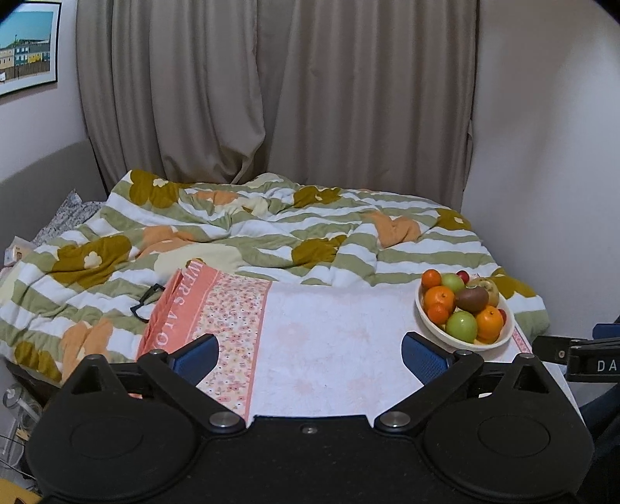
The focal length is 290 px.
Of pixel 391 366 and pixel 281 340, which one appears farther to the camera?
pixel 281 340

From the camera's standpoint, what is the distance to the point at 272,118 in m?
1.309

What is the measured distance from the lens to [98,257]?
824mm

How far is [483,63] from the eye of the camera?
0.976 metres

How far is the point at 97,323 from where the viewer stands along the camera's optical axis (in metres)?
0.651

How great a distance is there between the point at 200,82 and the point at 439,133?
1268mm

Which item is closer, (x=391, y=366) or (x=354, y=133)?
(x=391, y=366)

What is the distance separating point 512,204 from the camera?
1.000 metres

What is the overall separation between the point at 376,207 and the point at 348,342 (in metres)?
0.891

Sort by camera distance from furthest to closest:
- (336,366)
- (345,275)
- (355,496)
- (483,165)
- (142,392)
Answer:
(483,165)
(345,275)
(336,366)
(142,392)
(355,496)

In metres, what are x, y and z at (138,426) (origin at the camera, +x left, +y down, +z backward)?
(0.039, 0.036, -0.051)

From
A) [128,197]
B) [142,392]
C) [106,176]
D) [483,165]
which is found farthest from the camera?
[106,176]

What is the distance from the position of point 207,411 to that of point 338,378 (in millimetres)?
340

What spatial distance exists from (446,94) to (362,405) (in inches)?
59.95

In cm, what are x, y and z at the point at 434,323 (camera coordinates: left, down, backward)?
(-19.5, 8.3, -41.8)

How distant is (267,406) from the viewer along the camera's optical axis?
1.112ft

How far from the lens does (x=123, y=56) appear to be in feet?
3.141

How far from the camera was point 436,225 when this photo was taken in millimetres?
1143

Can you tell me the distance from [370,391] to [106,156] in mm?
1734

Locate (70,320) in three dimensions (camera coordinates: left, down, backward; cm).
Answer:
(71.7, 15.1, -63.7)

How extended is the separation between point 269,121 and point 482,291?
1293 millimetres

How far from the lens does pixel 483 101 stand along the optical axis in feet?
3.504

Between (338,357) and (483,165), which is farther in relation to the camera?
(483,165)
